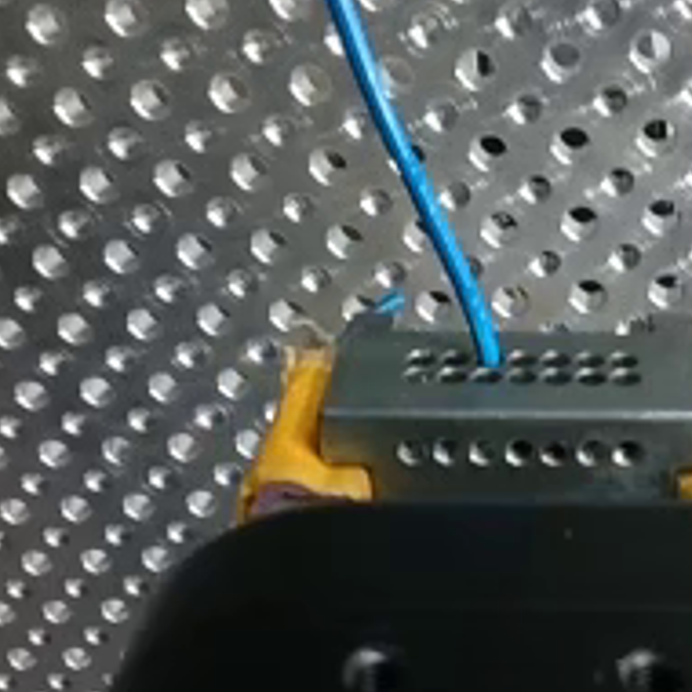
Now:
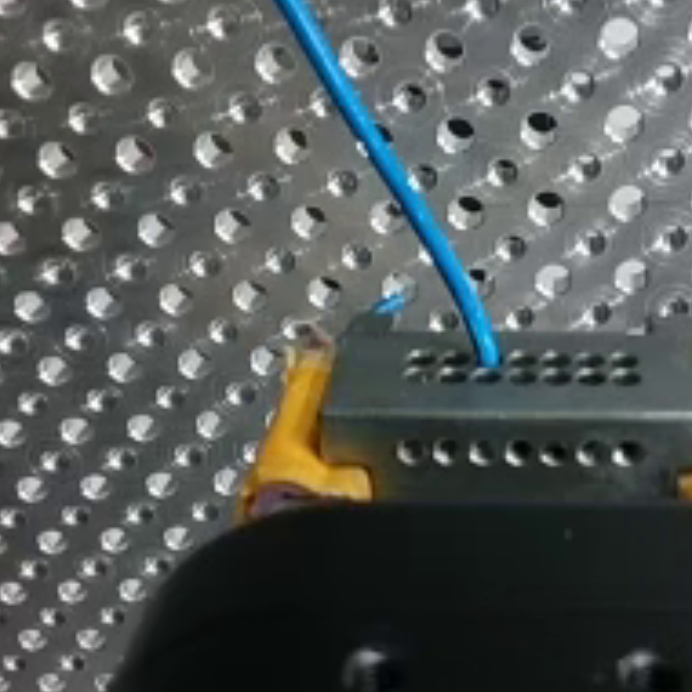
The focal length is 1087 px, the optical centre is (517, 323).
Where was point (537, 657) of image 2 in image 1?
on the gripper
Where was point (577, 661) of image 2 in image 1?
on the gripper
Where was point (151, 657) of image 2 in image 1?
on the gripper
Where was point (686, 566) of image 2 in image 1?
on the gripper
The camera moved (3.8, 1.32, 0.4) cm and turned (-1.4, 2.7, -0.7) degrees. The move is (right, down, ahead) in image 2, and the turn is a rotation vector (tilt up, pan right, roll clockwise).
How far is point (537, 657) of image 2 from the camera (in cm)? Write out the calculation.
In image 1: it moves with the camera, so can't triangulate
Depth ~ 7.4 cm
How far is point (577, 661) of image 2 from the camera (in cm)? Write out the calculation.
In image 1: it moves with the camera, so can't triangulate
Depth ~ 7.4 cm
